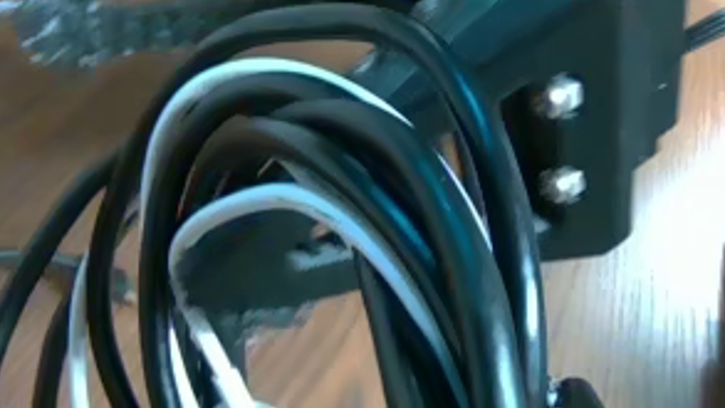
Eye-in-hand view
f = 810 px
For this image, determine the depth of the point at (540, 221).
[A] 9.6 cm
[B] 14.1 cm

B

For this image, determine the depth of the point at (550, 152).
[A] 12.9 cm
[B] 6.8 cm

A

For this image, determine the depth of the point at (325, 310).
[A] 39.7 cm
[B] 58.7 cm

A

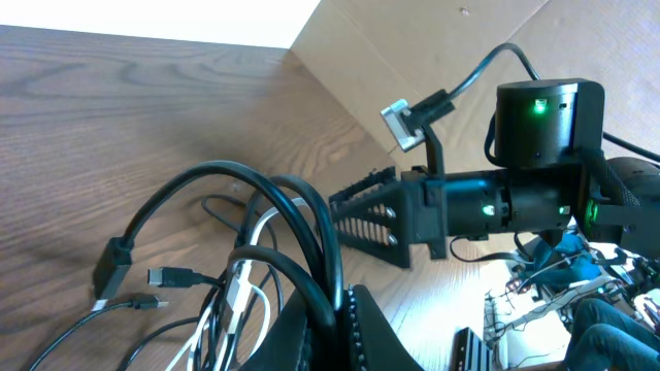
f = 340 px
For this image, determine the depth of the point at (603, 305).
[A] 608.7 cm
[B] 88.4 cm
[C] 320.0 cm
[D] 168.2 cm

D

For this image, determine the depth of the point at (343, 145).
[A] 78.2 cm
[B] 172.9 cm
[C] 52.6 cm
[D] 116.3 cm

A

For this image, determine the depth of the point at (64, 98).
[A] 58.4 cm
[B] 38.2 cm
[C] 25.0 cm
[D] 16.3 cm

B

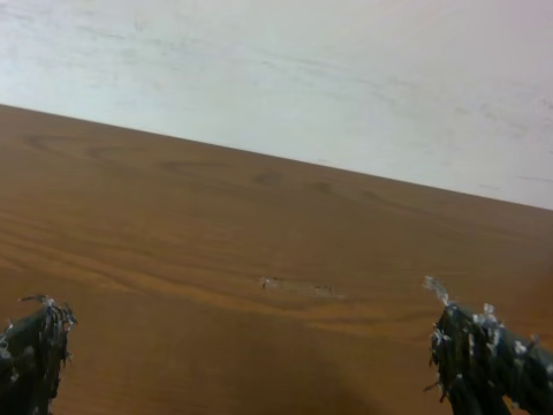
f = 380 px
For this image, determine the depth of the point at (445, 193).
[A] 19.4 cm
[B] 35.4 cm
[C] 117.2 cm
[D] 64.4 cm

D

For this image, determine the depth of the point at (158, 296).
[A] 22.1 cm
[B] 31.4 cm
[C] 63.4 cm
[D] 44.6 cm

B

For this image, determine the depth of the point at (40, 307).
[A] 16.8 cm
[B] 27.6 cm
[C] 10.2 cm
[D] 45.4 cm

B

